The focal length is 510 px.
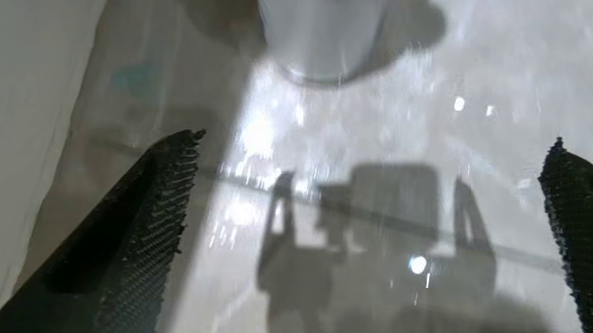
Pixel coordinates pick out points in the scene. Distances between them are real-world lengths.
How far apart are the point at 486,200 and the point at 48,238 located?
0.25 metres

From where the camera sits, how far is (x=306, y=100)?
0.30 meters

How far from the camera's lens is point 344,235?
0.29m

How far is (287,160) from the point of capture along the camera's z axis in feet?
0.98

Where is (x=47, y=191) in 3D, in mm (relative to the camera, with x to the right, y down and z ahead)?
(-142, 15, 298)

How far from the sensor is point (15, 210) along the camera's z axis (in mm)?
276

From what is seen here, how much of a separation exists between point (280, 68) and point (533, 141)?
6.17 inches

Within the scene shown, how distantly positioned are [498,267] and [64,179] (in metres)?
0.26

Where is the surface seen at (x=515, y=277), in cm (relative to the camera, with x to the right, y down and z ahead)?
(12.7, 6.4, 28.6)

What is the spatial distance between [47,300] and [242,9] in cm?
25.9

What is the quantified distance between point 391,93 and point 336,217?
0.264 feet

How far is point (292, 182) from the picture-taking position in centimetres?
29.6

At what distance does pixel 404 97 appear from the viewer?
0.30 m

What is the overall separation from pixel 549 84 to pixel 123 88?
25.5cm

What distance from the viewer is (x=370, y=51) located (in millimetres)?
286

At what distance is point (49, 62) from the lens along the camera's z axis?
27.8 centimetres

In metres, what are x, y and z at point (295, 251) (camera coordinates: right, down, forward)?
(0.000, 0.048, 0.291)

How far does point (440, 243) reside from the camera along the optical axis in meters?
0.29
